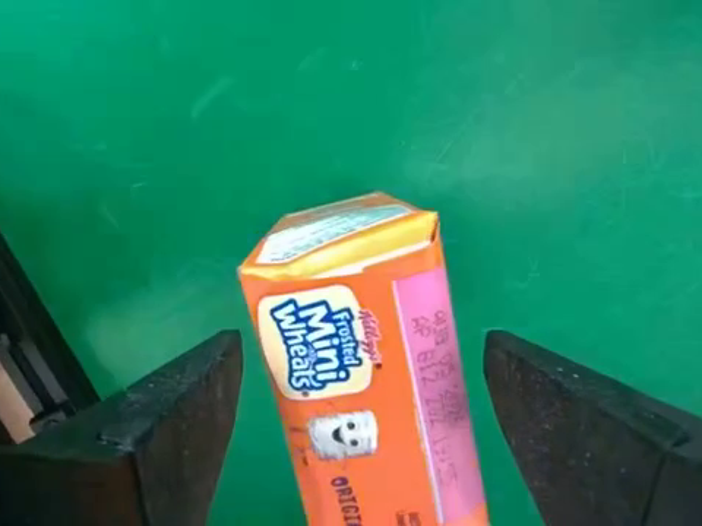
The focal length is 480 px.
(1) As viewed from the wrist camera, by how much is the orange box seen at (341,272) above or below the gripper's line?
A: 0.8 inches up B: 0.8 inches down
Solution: A
